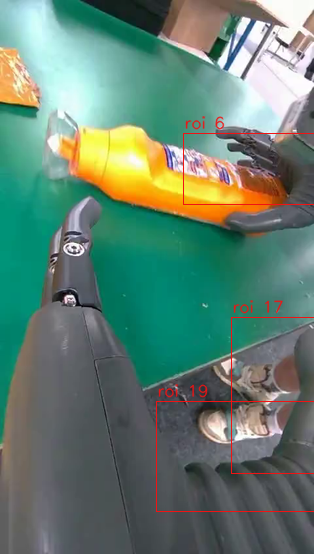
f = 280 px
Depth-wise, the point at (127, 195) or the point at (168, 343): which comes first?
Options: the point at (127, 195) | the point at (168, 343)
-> the point at (168, 343)
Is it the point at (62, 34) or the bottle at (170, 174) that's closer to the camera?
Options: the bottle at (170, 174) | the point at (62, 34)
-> the bottle at (170, 174)
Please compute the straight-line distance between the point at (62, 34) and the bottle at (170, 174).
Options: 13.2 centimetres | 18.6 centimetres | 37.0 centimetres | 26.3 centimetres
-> 37.0 centimetres
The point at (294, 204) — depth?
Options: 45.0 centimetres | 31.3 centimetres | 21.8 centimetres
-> 31.3 centimetres
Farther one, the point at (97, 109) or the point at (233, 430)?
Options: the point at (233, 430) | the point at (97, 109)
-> the point at (233, 430)
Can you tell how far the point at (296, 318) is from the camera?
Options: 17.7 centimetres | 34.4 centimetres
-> 34.4 centimetres
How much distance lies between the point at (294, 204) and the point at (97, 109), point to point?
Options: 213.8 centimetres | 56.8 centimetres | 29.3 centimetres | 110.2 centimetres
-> 29.3 centimetres
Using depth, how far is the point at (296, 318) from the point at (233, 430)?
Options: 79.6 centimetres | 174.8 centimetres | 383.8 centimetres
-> 79.6 centimetres
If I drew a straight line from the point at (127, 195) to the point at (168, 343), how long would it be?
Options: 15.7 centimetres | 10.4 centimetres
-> 15.7 centimetres
